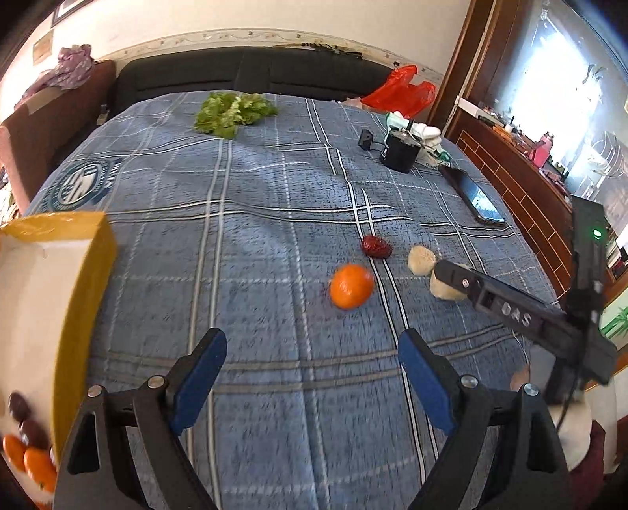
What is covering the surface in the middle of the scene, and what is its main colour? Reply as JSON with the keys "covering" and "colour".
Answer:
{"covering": "cloth", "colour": "blue"}
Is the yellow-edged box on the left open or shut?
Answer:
Open
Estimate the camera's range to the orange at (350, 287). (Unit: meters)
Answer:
0.171m.
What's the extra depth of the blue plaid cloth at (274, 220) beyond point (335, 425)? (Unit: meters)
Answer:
0.100m.
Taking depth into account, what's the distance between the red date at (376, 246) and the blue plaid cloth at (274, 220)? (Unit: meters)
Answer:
0.099m.
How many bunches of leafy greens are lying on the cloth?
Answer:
Just one
